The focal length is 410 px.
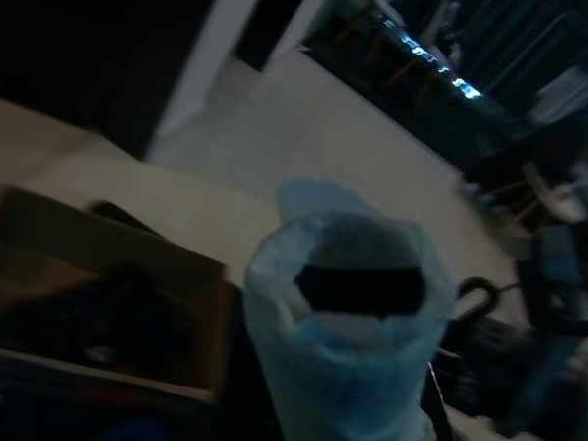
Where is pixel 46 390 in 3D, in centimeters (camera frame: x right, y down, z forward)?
(-35.3, 24.3, 57.3)

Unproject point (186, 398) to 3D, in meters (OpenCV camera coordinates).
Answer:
(-0.152, 0.252, 0.571)

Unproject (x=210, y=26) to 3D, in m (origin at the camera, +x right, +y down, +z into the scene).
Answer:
(-0.192, -0.447, 0.921)

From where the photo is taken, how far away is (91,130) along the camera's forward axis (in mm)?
1032

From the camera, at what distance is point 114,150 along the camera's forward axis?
3.396 ft

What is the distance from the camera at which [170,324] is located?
2.234 ft

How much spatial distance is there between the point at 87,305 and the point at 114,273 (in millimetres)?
83

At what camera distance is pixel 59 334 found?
0.601m

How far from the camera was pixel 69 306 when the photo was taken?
63.7 centimetres

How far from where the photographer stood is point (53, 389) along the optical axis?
1.870ft

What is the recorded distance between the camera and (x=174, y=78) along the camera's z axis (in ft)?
3.068

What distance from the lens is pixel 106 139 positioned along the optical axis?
104.2 cm

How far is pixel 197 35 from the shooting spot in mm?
895
